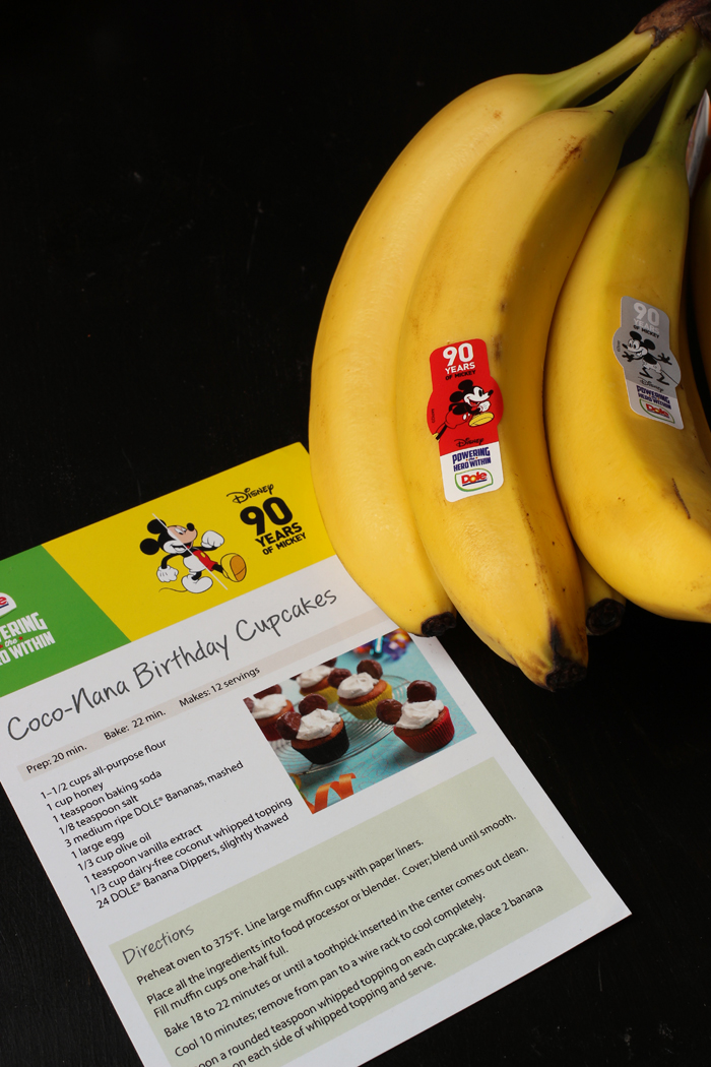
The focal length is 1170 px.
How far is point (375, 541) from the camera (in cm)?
33.3
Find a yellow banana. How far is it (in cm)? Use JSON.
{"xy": [509, 346], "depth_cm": 32.5}
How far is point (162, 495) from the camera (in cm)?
38.0
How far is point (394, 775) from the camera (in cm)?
32.5
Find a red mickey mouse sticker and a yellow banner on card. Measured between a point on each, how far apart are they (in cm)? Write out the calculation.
Red mickey mouse sticker: pixel (466, 419), depth ≈ 31.3 cm
Yellow banner on card: pixel (199, 545), depth ≈ 36.8 cm
Difference in the image plane ≈ 8.6 cm
Depth difference = 36.8 - 31.3 = 5.5 cm
Distance = √(difference in the image plane² + depth difference²) = √(8.6² + 5.5²) = 10.2 cm
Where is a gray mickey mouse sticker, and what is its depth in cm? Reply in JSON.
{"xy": [648, 362], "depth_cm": 31.9}
